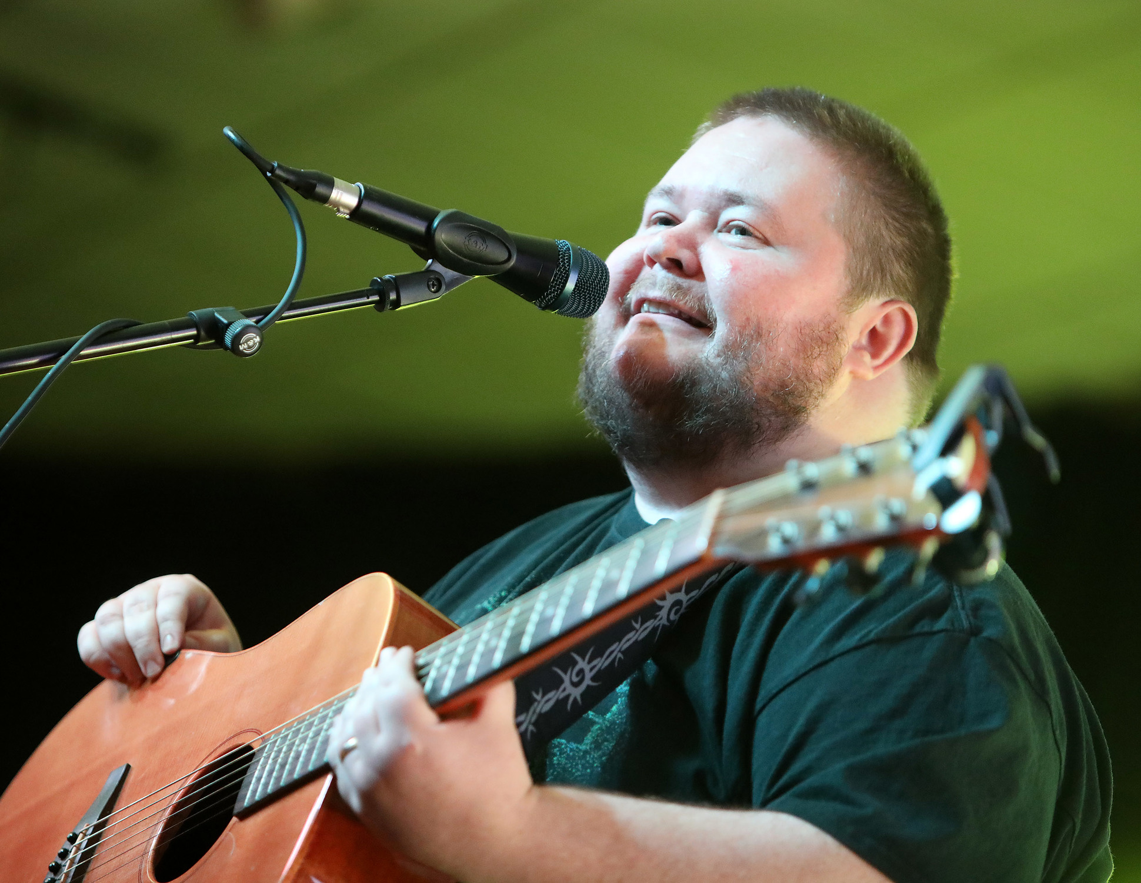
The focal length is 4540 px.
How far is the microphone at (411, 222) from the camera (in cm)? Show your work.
Opposite edges: (235, 145), (607, 271)
True span parallel to the image plane ≈ 25.6 cm
Span in the image = √((607 - 235)² + (271 - 145)²) = 393 px
Depth = focal length · true span / span in the image = 4540 · 25.6 / 393 = 295.7 cm
